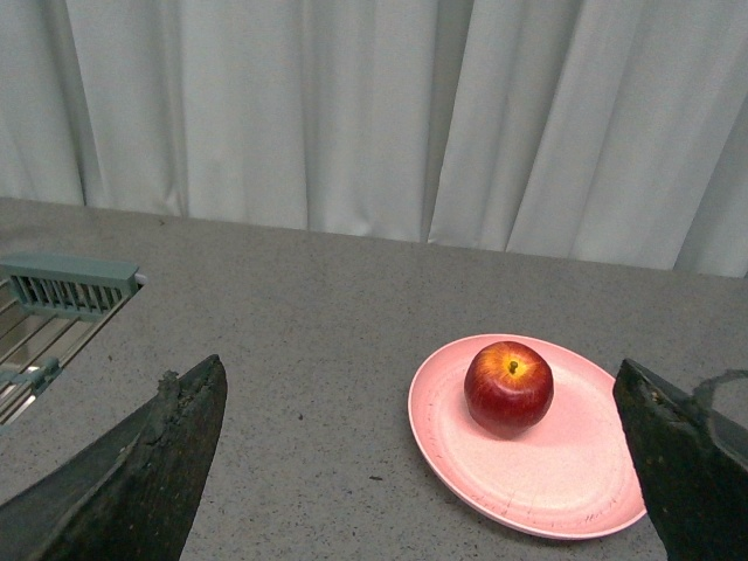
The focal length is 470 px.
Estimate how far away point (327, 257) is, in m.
0.70
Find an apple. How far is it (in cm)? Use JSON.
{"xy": [507, 387], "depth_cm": 40.2}
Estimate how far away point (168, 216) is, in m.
0.79
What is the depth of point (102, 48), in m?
0.66
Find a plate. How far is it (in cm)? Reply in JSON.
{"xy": [551, 473], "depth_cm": 40.5}
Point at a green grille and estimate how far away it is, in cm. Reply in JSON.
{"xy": [59, 304], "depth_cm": 65.3}
